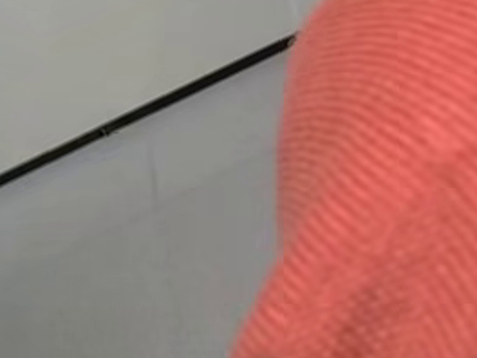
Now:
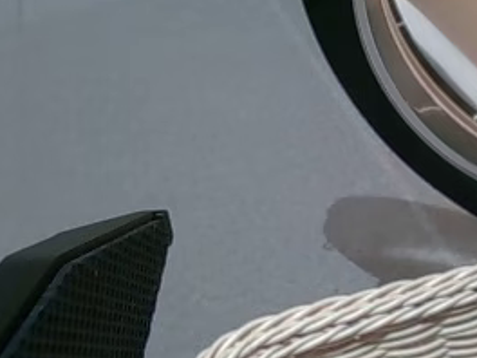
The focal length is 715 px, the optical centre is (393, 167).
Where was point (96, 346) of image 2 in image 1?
on the gripper
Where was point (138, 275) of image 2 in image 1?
on the gripper
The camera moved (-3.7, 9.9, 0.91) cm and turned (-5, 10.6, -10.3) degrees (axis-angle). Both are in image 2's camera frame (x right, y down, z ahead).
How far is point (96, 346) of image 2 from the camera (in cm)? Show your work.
In image 1: it moves with the camera, so can't triangulate
Depth ≈ 9.0 cm
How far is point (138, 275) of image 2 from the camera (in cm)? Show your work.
In image 1: it moves with the camera, so can't triangulate
Depth ≈ 10.1 cm
